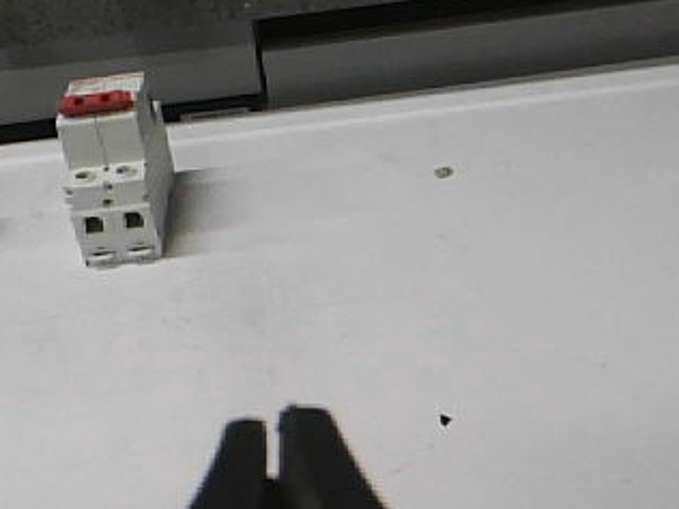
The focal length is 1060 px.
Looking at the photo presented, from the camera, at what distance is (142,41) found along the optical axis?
550 millimetres

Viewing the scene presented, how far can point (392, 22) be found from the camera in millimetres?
560

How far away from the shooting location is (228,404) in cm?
37.8

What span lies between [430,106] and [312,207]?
10.7cm

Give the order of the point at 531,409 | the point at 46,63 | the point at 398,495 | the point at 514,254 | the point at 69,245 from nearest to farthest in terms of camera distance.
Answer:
the point at 398,495 → the point at 531,409 → the point at 514,254 → the point at 69,245 → the point at 46,63

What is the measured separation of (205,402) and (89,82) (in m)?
0.167

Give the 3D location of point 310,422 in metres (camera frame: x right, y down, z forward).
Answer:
(-0.003, 0.017, 0.109)

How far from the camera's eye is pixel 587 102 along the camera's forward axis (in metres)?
0.536

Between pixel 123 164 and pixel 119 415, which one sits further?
pixel 123 164

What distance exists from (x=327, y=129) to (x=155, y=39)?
104 mm

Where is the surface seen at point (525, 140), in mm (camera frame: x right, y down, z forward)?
(89, -55, 511)

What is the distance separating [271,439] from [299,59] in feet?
0.992

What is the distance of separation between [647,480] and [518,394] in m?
0.052

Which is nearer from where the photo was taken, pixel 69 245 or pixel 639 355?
pixel 639 355

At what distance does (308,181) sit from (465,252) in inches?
3.82

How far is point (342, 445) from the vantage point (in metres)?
0.104

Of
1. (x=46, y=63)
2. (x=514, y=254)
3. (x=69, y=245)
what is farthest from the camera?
(x=46, y=63)

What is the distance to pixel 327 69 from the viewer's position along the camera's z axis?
562 mm

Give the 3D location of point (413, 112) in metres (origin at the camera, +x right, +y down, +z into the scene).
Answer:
(0.038, -0.074, 0.549)

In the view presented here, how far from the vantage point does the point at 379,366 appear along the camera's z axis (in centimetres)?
38.6

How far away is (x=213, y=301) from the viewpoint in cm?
43.1

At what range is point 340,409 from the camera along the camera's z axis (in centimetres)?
37.0

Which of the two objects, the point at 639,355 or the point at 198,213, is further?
the point at 198,213
